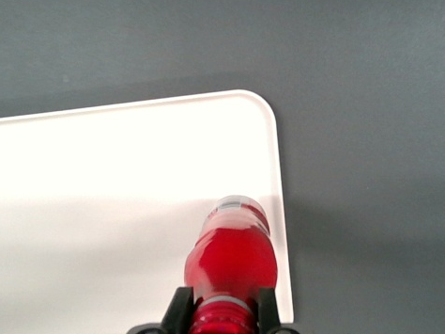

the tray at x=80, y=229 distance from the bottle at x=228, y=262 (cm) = 24.7
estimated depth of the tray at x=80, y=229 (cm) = 35.7
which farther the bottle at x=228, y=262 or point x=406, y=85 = point x=406, y=85
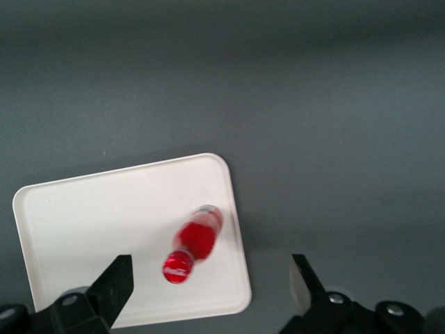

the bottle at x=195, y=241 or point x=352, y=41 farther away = point x=352, y=41
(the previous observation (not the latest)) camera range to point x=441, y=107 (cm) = 30.3
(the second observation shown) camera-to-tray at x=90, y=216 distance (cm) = 40.4
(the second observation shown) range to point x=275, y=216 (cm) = 38.6
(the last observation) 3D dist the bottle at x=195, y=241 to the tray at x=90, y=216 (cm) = 21.7
